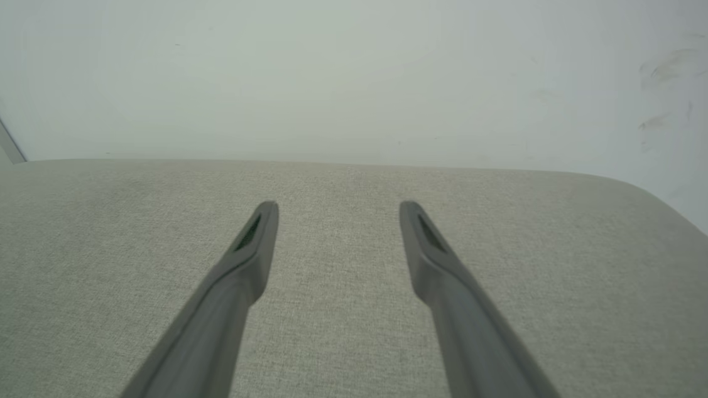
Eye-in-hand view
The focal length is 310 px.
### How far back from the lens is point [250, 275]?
Roughly 3.2 inches.

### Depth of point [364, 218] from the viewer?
Roughly 12.9 inches.

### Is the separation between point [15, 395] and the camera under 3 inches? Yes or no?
No.

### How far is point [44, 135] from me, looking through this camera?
Roughly 26.1 inches.

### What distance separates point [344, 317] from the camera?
Roughly 9.1 inches.

